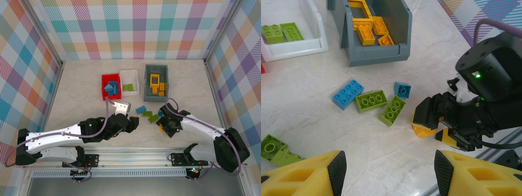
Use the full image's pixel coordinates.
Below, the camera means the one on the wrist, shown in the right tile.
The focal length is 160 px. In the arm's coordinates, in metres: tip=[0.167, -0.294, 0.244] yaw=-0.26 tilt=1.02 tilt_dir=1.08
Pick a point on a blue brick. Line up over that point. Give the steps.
Blue brick: at (348, 94)
Spot straight below the gripper: (343, 180)
Offset right in the image ~ -0.015 m, ignoring height (the point only appears right of the landing spot because of the viewpoint)
Offset up in the image ~ 0.157 m
Image right, in the arm's axes = (cos(yaw), sin(yaw)) = (cos(-0.26), sin(-0.26)) = (0.966, -0.257)
Image up, in the arm's axes = (-sin(yaw), cos(yaw)) = (0.257, 0.966)
Move = offset right * image right + offset up * image up = -0.015 * (0.966, -0.257) + 0.157 * (0.257, 0.966) = (0.026, 0.156) m
New position = tip + move = (0.167, -0.294) + (0.026, 0.156) = (0.193, -0.138) m
Length of the move = sqrt(0.026**2 + 0.156**2) = 0.158 m
Lined up before the move (within 0.02 m)? 0.158 >= 0.02, so no
